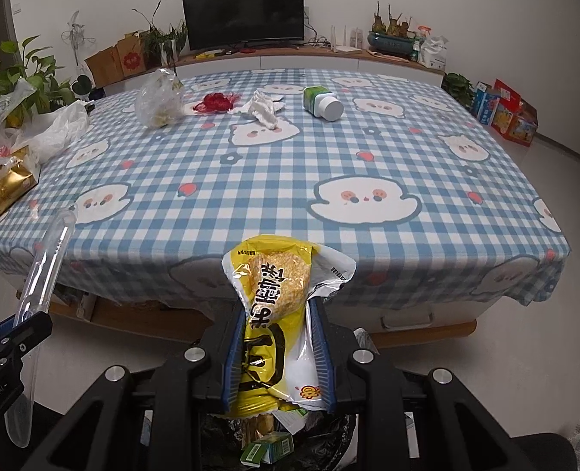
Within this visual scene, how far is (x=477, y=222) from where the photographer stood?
0.835 feet

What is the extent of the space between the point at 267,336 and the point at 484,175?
397 mm

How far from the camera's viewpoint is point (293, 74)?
1.894 ft

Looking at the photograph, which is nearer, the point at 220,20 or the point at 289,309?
the point at 289,309

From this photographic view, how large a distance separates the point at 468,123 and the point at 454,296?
1.305ft

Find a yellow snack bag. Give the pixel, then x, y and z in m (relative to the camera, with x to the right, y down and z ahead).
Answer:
[275, 304], at (-0.006, 0.030, 0.111)

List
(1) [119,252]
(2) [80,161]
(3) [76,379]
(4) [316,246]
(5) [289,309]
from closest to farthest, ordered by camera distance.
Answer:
(5) [289,309], (4) [316,246], (1) [119,252], (2) [80,161], (3) [76,379]

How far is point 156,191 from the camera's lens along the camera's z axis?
29.1 centimetres

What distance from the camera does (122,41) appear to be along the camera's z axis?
107.1cm

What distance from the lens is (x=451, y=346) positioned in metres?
0.59

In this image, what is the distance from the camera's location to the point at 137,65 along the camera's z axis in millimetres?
1227

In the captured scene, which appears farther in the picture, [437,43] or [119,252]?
[437,43]

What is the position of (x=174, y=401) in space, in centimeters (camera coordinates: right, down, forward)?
(-2.8, 4.1, 5.2)

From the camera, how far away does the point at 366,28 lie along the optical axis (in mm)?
1261

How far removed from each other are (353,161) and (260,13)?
1513mm

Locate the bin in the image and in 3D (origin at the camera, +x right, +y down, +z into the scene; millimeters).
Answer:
[318, 450], at (47, 331, 307)

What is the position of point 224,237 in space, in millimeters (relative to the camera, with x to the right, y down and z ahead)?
(-61, 1, 243)

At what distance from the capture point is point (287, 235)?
24.4 centimetres

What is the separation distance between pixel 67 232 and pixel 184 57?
1721 millimetres
